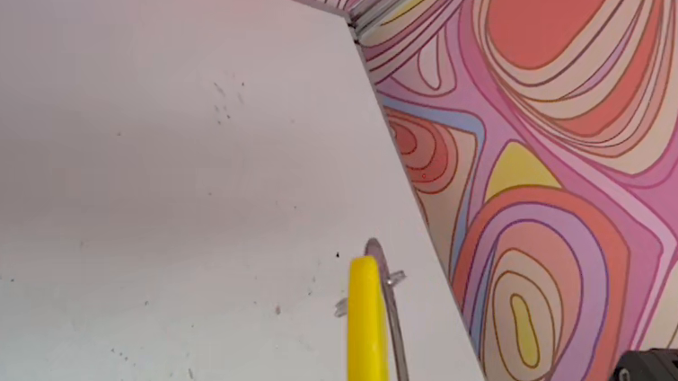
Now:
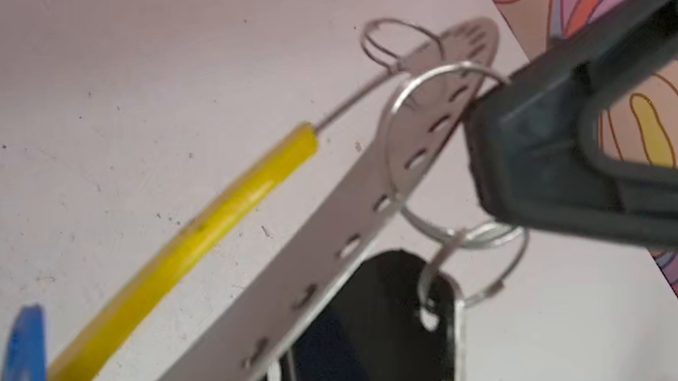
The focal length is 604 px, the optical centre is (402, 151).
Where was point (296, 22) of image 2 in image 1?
[249, 199]
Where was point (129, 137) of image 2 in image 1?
[103, 283]
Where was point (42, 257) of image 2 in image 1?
[20, 375]
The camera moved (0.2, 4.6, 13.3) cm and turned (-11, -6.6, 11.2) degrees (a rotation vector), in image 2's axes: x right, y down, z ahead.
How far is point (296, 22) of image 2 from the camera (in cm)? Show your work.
Match in image 1: (249, 199)
Lens distortion: small, but non-square pixels can throw off triangulation
Depth by eye: about 48.0 cm
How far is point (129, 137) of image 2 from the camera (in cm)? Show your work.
Match in image 1: (103, 283)
Lens distortion: small, but non-square pixels can throw off triangulation
Depth by eye: about 34.5 cm
